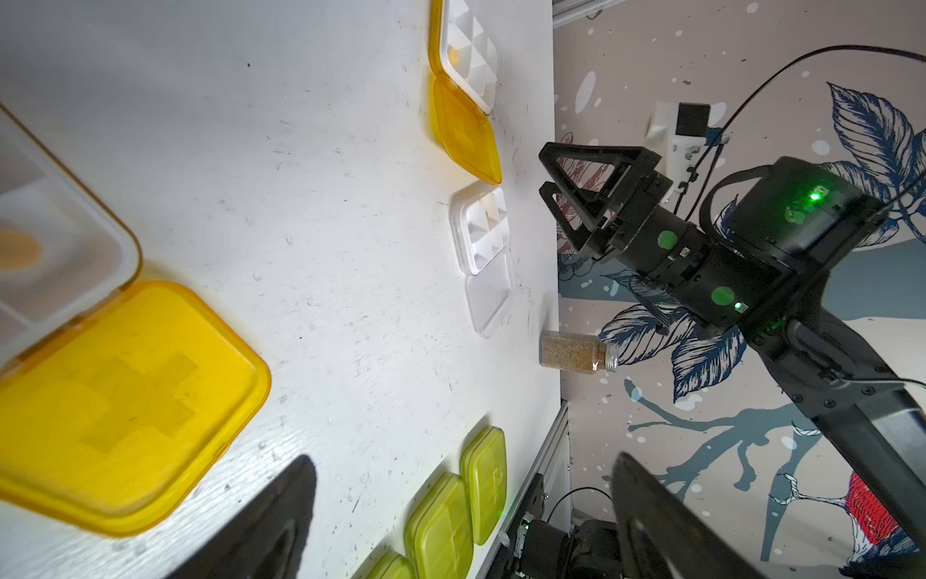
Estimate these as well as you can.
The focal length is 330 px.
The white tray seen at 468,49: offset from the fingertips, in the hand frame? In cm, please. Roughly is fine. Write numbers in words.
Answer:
right: one centimetre; up: thirteen centimetres; forward: twenty-nine centimetres
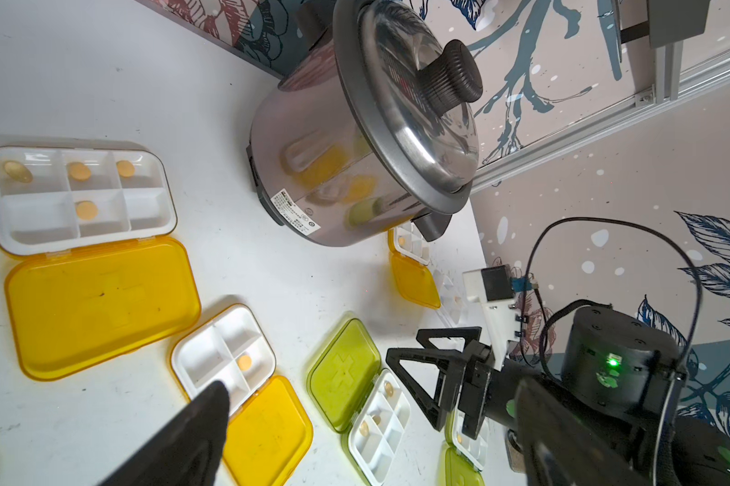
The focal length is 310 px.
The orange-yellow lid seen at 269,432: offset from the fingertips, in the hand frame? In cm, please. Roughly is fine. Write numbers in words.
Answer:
left: nine centimetres; down: nineteen centimetres; forward: ten centimetres
